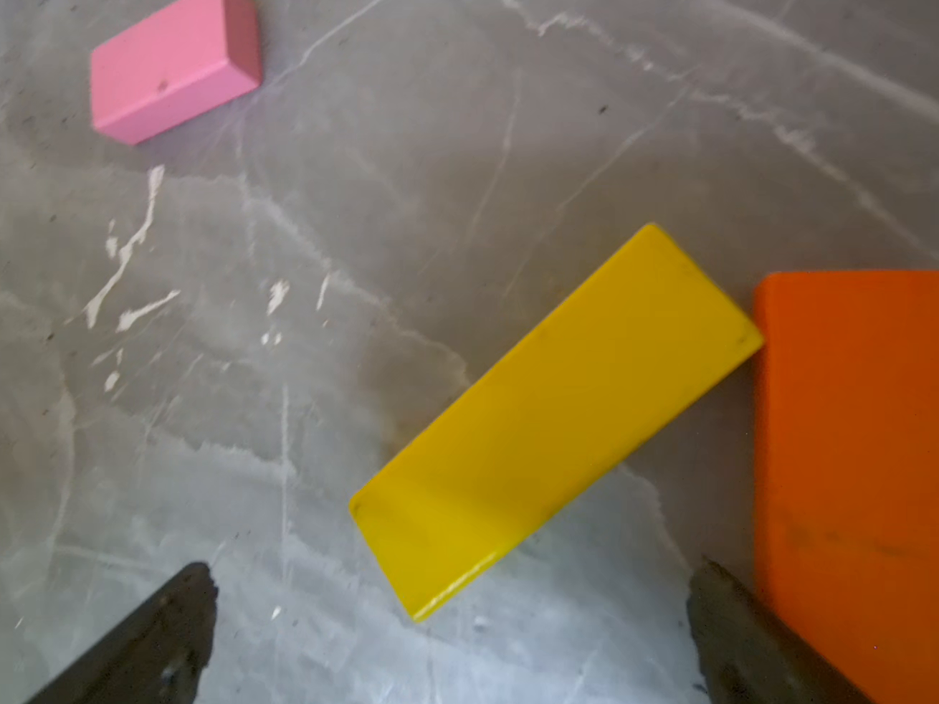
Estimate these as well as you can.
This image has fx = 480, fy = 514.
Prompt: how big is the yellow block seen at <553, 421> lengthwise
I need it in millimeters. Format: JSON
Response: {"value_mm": 84}

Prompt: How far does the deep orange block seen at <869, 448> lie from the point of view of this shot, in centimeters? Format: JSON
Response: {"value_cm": 8.0}

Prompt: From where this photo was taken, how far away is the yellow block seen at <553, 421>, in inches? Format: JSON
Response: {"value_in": 3.7}

